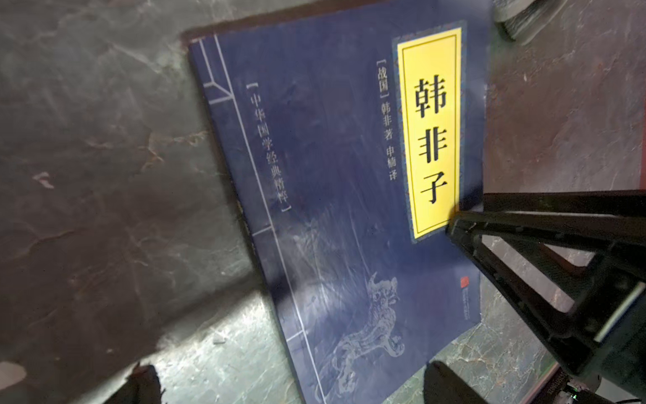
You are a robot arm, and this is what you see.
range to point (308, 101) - 11.9 cm
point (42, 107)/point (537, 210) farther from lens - point (537, 210)
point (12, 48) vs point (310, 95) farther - point (310, 95)
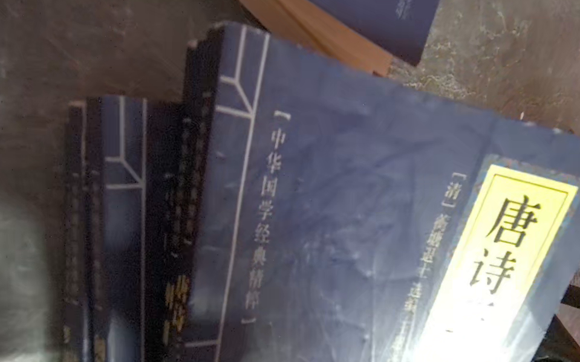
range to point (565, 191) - 13.5 cm
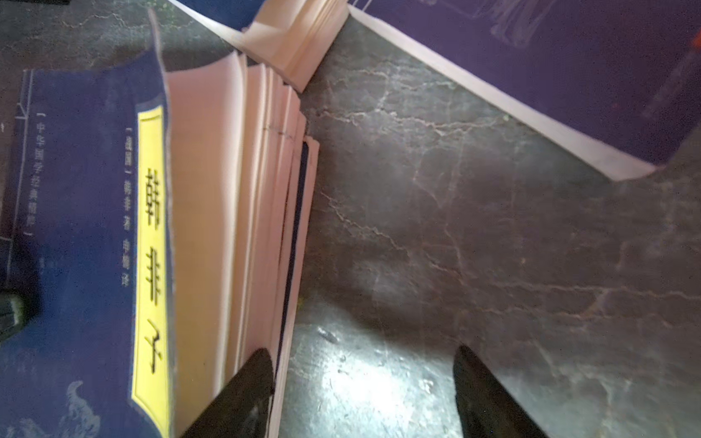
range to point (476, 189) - 12.0 cm
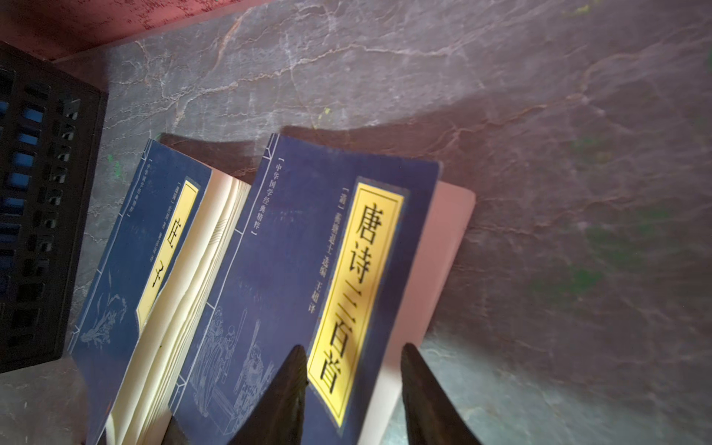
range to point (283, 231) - 15.1 cm
